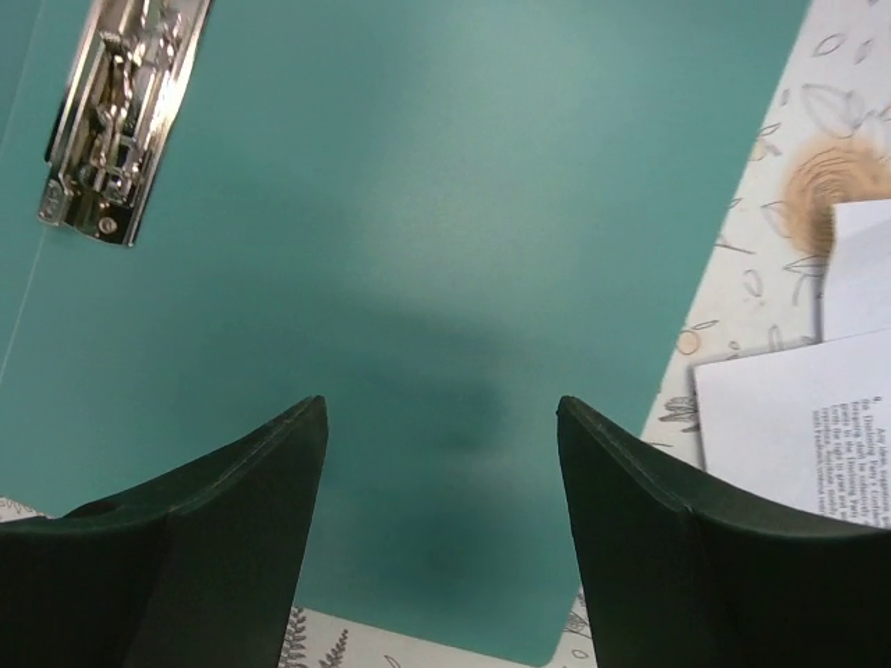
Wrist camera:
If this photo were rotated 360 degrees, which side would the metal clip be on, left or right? Left.
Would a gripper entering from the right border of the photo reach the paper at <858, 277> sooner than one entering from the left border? Yes.
